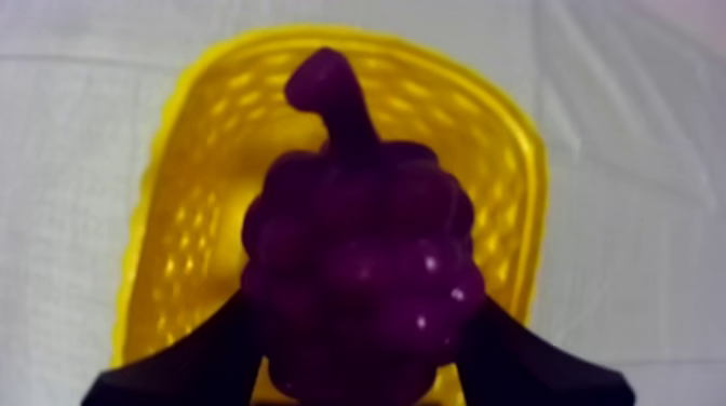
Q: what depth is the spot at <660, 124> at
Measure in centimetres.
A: 33.6
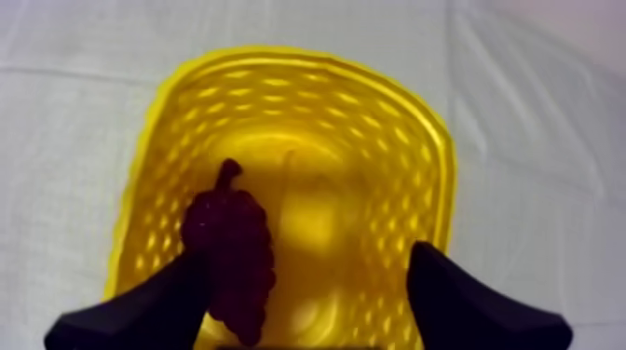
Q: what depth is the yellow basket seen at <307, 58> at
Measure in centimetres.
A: 20.4
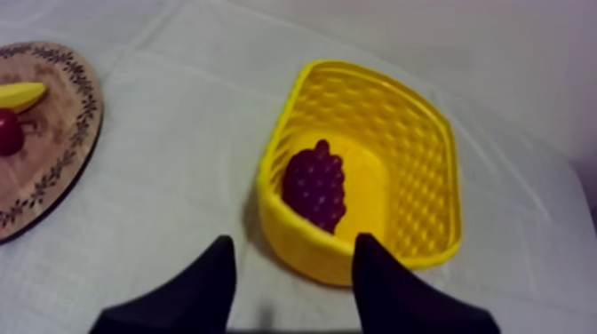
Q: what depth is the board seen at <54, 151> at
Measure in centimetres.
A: 28.9
